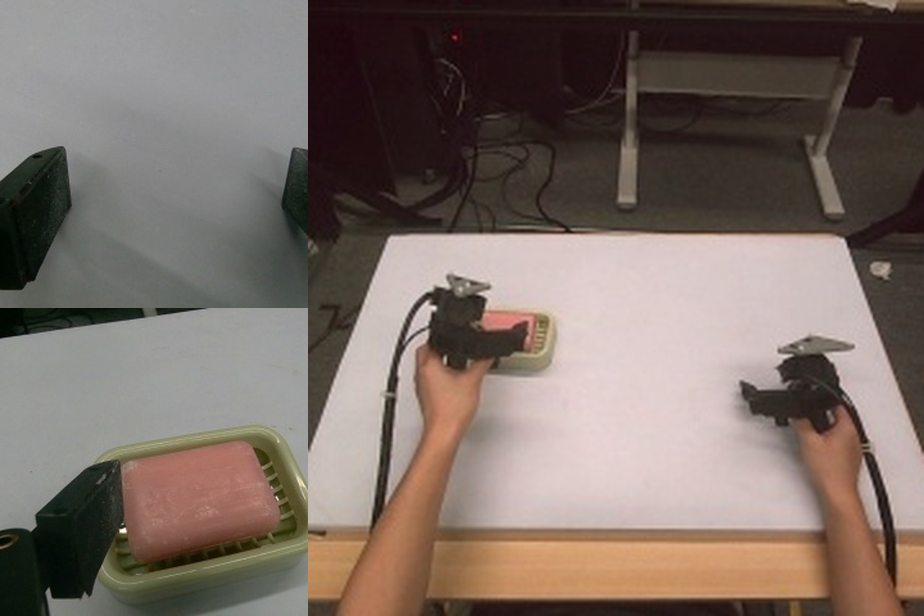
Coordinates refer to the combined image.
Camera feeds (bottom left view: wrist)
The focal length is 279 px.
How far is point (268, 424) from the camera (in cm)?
22.5
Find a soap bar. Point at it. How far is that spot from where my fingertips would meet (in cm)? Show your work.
Where the fingertips would meet: pixel (220, 477), depth ≈ 11.2 cm
Soap bar: pixel (199, 497), depth ≈ 13.9 cm
Ahead = object depth - fingertip depth = 13.9 - 11.2 = 2.7 cm
Right of the fingertips ≈ -0.8 cm
Down from the fingertips ≈ 1.1 cm
Total distance = √(ahead² + right² + down²) = √(2.7² + (-0.8)² + 1.1²) = 3.0 cm
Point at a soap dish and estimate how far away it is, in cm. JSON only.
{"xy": [281, 552], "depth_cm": 14.0}
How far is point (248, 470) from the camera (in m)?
0.148
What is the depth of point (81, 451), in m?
0.205
